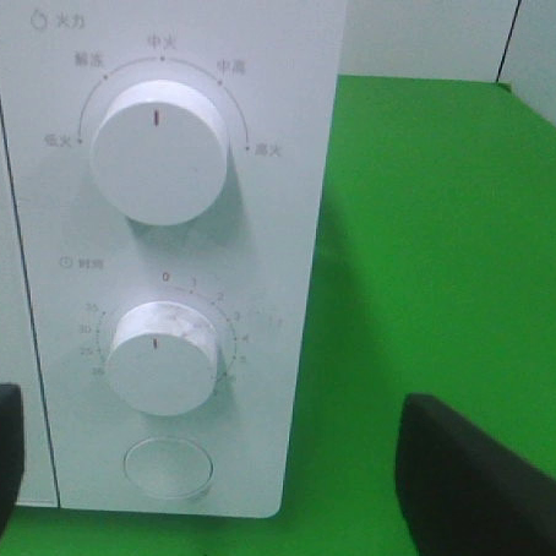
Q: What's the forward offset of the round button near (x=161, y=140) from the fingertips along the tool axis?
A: approx. 6.0cm
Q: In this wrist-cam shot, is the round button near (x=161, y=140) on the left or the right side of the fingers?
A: left
